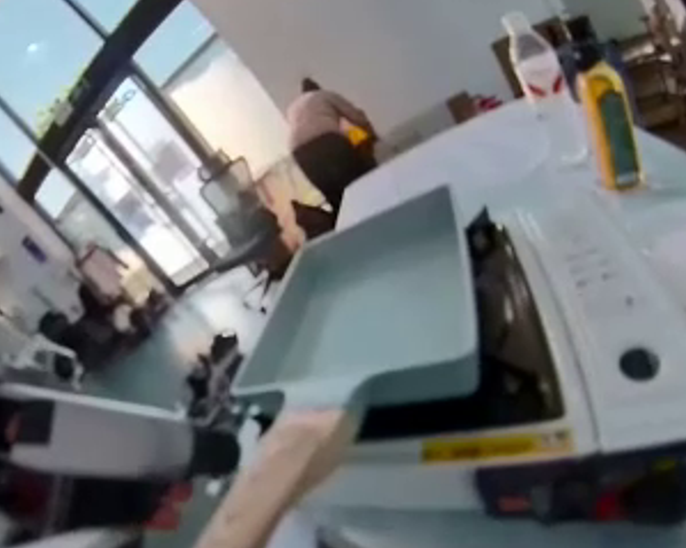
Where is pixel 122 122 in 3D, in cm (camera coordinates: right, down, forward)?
(-226.5, -183.0, 329.6)

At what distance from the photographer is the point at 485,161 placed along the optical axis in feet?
2.380

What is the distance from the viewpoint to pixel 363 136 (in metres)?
2.492

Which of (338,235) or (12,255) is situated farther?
(12,255)

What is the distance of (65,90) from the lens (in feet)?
9.913

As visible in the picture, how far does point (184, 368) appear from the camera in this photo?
8.397 ft

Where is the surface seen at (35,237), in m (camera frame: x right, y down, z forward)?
(-4.144, -0.782, 3.631)

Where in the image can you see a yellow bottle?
(604, 122)

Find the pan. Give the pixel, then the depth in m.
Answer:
(384, 294), 0.317 m

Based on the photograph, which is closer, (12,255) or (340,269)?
(340,269)

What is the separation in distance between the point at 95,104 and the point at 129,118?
0.451 meters

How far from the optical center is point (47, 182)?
358.3cm

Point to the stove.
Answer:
(613,358)

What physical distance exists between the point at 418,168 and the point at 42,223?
5.241 metres

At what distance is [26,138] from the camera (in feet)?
10.653

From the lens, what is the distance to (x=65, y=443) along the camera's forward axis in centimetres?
9.3

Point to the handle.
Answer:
[223, 530]

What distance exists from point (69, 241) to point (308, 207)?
12.550ft

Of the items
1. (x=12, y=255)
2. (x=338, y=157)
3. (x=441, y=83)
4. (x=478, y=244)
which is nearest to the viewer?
(x=478, y=244)

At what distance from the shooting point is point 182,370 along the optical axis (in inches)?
101.11

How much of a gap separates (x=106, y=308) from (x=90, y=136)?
2.323 meters
